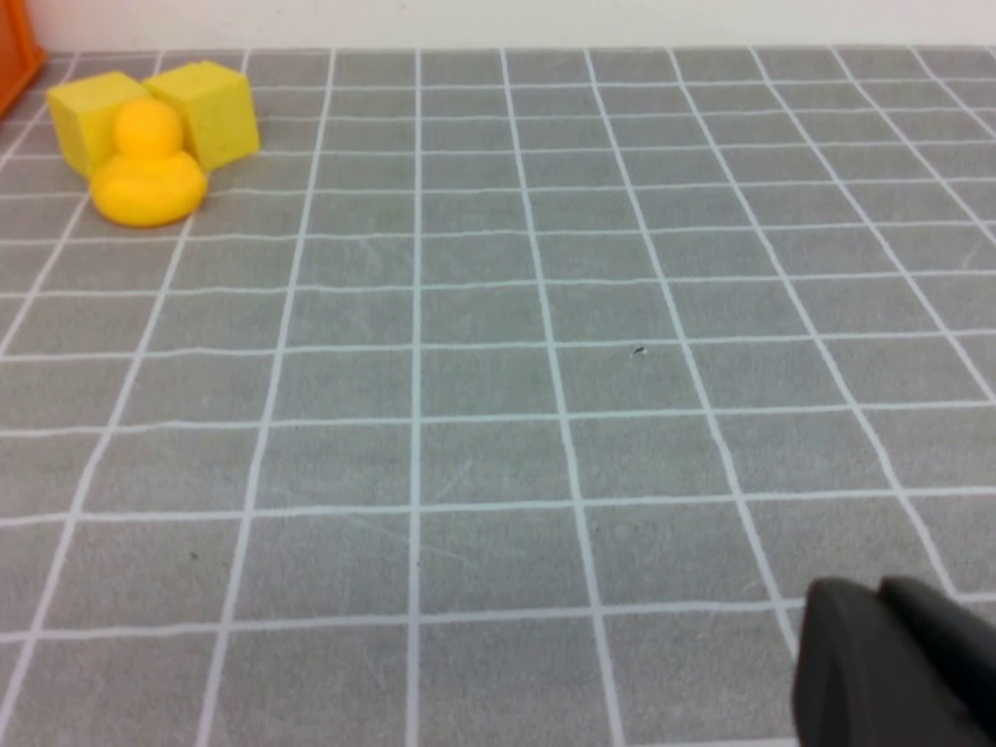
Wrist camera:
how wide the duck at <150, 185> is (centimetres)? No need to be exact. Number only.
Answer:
4
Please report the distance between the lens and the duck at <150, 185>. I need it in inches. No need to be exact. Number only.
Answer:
16
